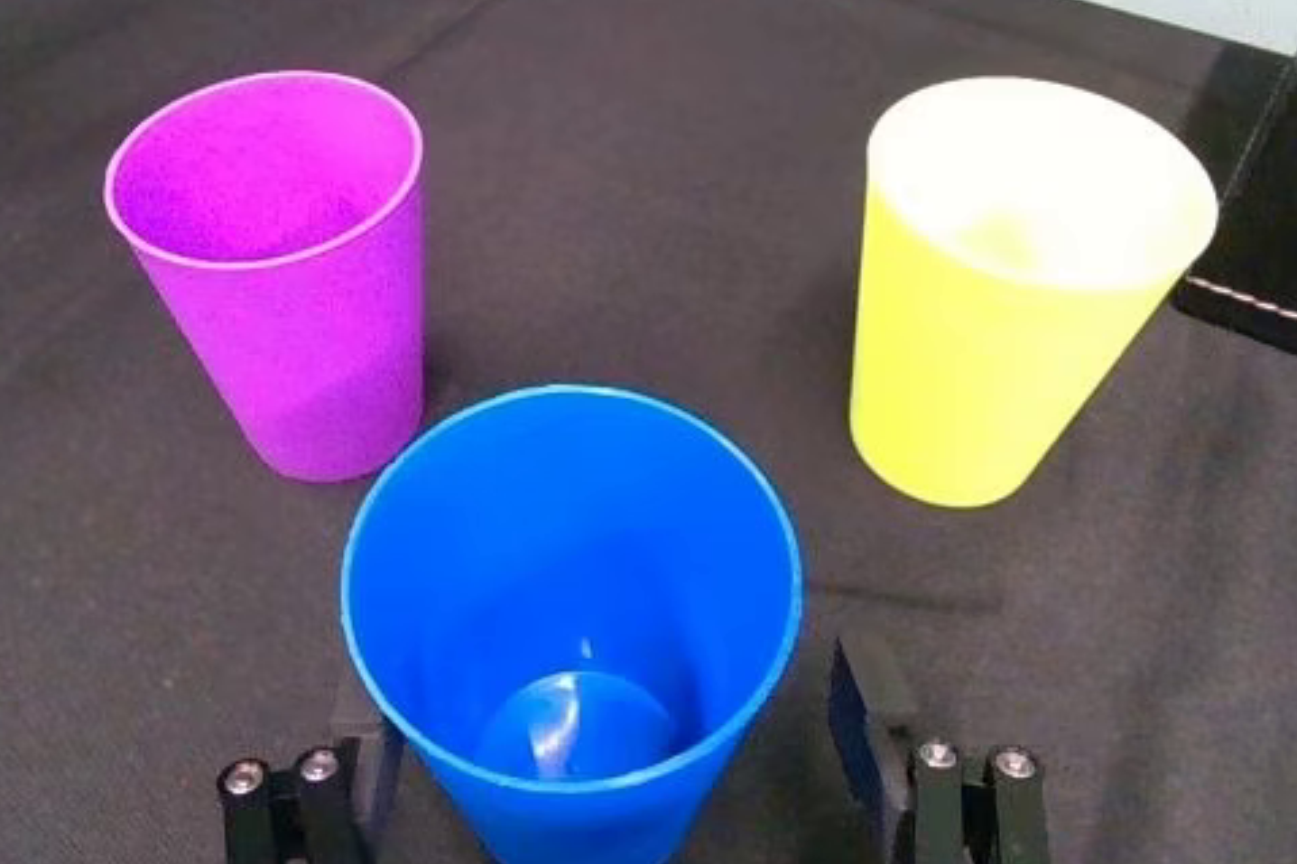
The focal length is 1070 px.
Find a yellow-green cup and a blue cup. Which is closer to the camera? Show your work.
Yellow-green cup: at (1035, 215), depth ≈ 23.7 cm
Blue cup: at (572, 575), depth ≈ 20.1 cm
Depths: 20.1 < 23.7
Answer: blue cup
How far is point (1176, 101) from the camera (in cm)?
35.4
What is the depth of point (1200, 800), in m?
0.202
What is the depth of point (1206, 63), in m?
0.367
